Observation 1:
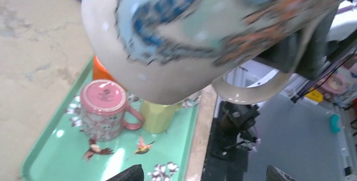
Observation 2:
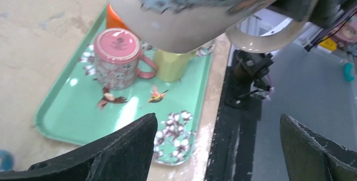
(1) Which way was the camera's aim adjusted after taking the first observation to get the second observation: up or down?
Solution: down
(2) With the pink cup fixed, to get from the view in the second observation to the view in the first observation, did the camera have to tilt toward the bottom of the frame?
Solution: no
